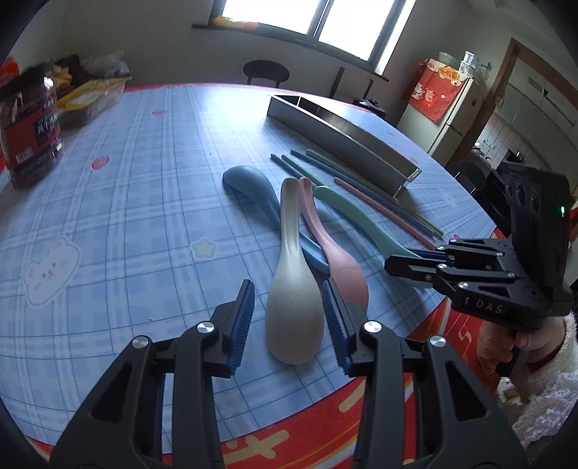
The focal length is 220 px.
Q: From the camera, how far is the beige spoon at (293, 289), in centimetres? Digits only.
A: 12.8
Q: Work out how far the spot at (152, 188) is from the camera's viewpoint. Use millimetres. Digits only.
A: 175
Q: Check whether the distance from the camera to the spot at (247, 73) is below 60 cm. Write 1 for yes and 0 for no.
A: 0
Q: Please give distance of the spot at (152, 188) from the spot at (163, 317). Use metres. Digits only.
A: 0.121
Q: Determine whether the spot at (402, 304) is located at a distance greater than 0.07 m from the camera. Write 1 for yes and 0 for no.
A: 1
